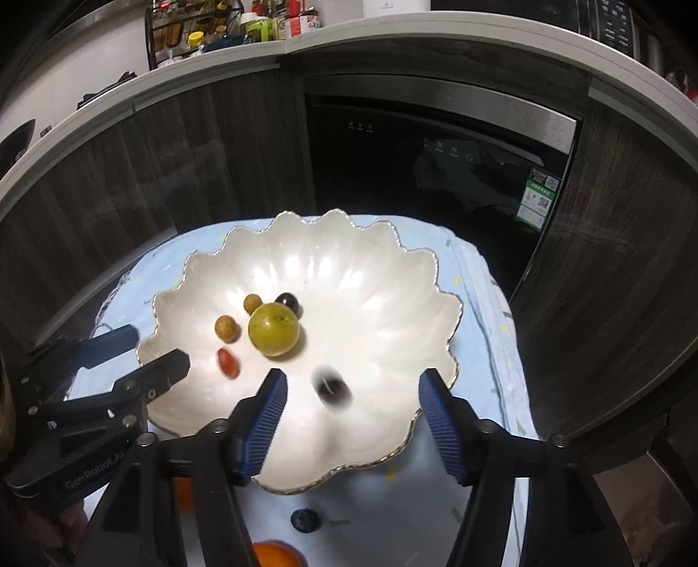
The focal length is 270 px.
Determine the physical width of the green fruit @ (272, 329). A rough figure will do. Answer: 5 centimeters
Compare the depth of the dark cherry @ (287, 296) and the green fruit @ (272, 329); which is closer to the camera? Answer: The green fruit
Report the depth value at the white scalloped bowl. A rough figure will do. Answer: 27 centimeters
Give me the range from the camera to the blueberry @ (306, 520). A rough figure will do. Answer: 14 centimeters
